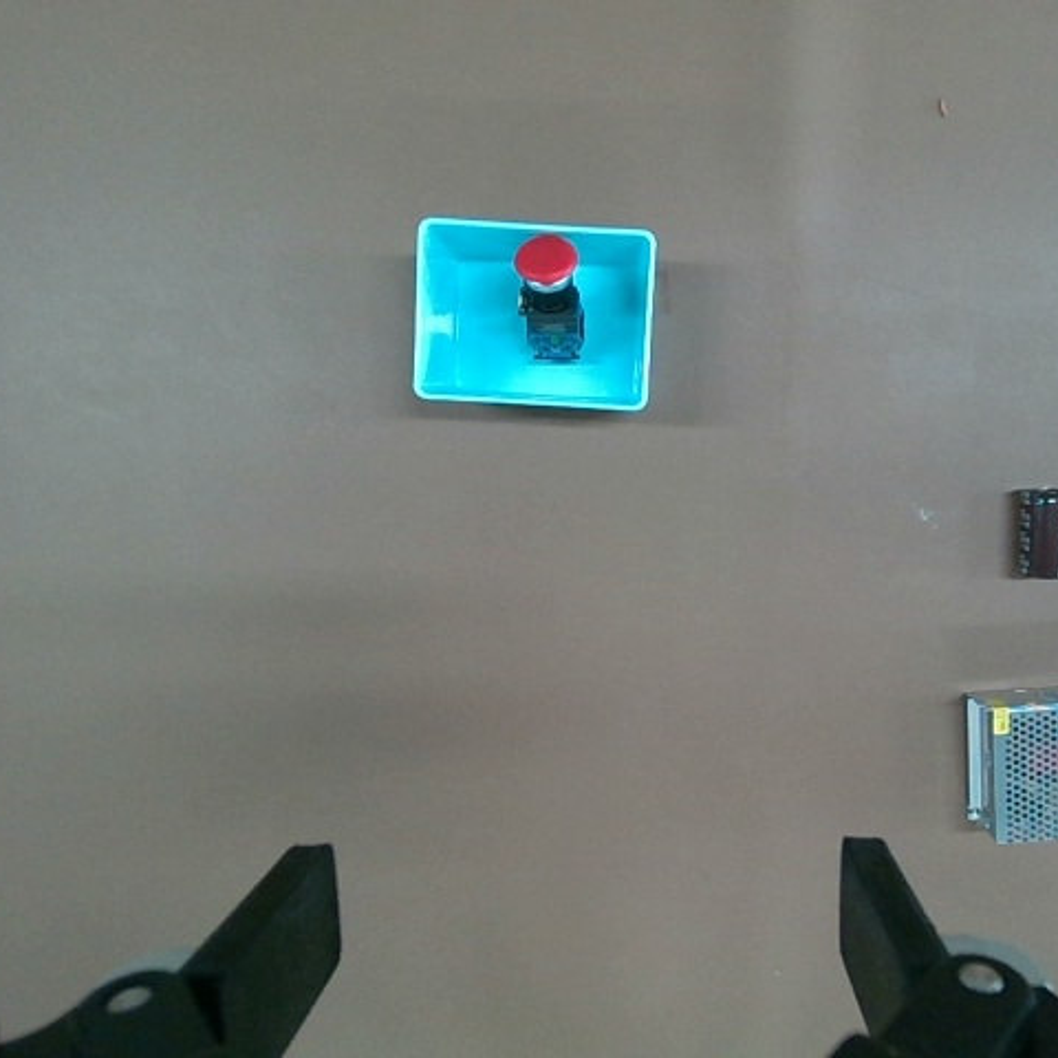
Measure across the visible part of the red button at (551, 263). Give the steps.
Actual size ≈ 3.5 cm
Endpoints: (519, 247), (572, 274)
Size in pixels = √((572 - 519)² + (274 - 247)²) = 59 px
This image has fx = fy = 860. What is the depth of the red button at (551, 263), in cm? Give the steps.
Depth = focal length · actual size / size in pixels = 860 · 3.5 / 59 = 51.0 cm
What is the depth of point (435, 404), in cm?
59.1
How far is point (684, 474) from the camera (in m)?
0.598
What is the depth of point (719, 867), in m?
0.630
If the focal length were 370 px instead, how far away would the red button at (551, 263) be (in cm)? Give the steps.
Depth = focal length · actual size / size in pixels = 370 · 3.5 / 59 = 21.9 cm
